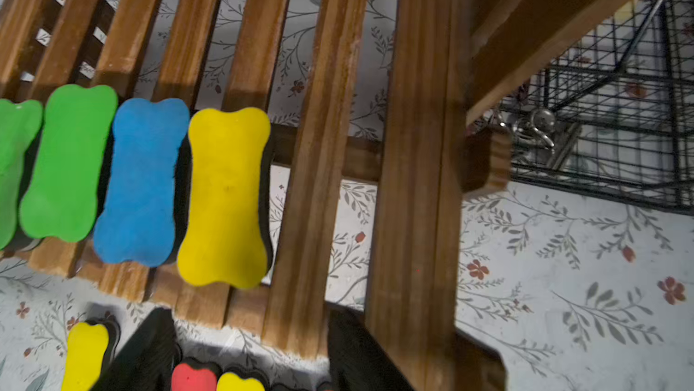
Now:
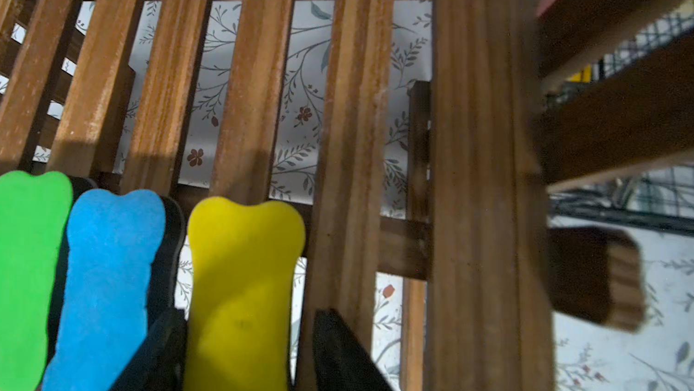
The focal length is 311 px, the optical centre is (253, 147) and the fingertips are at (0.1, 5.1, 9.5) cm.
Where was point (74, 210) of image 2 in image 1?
[119, 112]
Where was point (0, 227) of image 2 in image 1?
[58, 124]
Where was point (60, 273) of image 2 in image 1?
[107, 156]
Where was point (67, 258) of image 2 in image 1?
[113, 146]
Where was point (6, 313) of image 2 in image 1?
[64, 183]
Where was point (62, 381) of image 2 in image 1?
[109, 228]
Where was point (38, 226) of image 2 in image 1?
[89, 123]
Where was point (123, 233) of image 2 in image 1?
[157, 128]
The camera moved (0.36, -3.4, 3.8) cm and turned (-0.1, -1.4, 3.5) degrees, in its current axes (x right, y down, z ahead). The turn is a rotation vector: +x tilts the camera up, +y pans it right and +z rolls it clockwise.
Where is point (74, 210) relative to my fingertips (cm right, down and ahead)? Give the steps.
Match in image 1: (119, 112)
Lens distortion: small, but non-square pixels can throw off triangulation
Estimated depth ≈ 11.6 cm
Right of the camera ≈ -6.6 cm
Down from the camera ≈ 2.2 cm
Offset = (right, down, depth) − fingertips = (-6.6, 2.2, 11.6) − (0.1, 5.1, 9.5) = (-6.7, -2.9, 2.1) cm
Between the fingers? no
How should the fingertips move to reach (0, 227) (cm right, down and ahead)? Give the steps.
Match in image 1: (58, 124)
Lens distortion: small, but non-square pixels can throw off triangulation
Estimated depth ≈ 12.0 cm
Right of the camera ≈ -9.8 cm
Down from the camera ≈ 2.9 cm
Offset = (right, down, depth) − fingertips = (-9.8, 2.9, 12.0) − (0.1, 5.1, 9.5) = (-9.9, -2.2, 2.5) cm
Between the fingers? no
